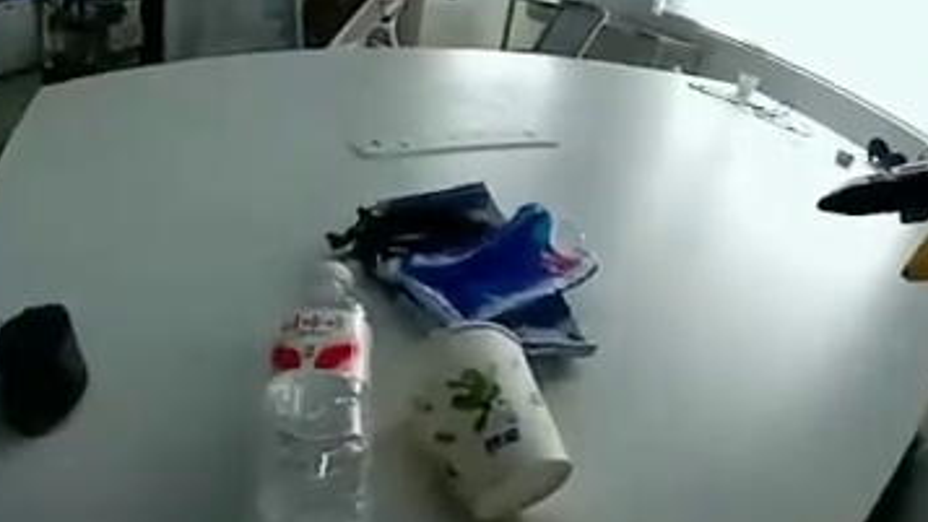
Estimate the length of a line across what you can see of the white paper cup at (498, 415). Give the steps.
Physical size: about 6.1 cm
Opposite edges: (423, 448), (543, 396)
Size in pixels = sqrt((543 - 423)^2 + (448 - 396)^2) = 131 px
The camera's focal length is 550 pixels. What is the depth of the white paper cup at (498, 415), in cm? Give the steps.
Depth = focal length * physical size / size in pixels = 550 * 6.1 / 131 = 25.6 cm
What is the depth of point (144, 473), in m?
0.237
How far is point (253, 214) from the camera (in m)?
0.450
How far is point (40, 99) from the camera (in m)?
0.668
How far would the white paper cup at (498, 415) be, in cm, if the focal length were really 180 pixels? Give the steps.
Depth = focal length * physical size / size in pixels = 180 * 6.1 / 131 = 8.4 cm
